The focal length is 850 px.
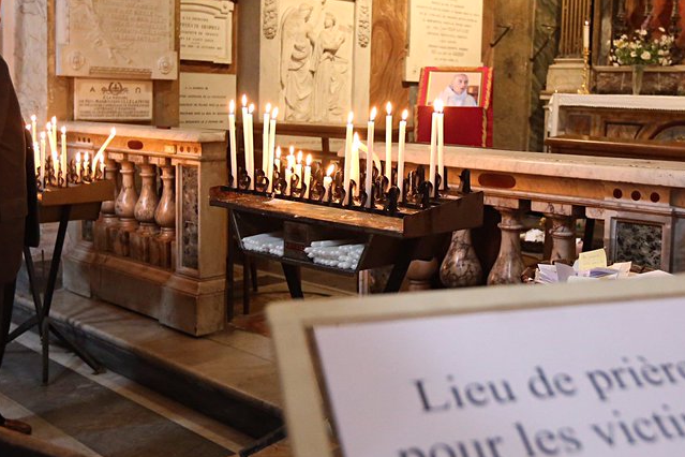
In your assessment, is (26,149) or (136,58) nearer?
(26,149)

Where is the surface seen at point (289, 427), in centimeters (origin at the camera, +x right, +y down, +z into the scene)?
(-4, 17, 73)

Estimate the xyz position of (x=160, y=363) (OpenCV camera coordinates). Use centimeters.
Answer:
(-83, 61, 398)

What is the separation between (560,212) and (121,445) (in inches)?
75.8

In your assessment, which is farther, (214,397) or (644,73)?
(644,73)

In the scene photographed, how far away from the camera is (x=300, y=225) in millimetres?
3098

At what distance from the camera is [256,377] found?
3.73 metres

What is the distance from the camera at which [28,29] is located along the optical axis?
5676 mm

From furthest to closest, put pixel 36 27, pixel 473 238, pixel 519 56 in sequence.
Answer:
pixel 519 56 → pixel 36 27 → pixel 473 238

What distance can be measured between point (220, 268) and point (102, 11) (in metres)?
2.38

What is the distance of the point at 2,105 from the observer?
2.68 meters

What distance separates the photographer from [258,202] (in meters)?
3.10

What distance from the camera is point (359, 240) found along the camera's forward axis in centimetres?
306

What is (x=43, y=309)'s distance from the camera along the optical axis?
4.17 m

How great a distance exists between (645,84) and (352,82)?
3.06 meters

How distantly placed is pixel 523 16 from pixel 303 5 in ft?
11.5

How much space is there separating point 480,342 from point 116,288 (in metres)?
4.32

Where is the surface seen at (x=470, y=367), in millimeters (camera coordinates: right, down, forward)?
(120, 129, 798)

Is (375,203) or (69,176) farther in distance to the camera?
(69,176)

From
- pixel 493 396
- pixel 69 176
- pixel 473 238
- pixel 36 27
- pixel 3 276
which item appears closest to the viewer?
pixel 493 396

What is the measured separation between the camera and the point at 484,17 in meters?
9.95

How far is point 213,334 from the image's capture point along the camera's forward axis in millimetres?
4365

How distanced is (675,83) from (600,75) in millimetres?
890
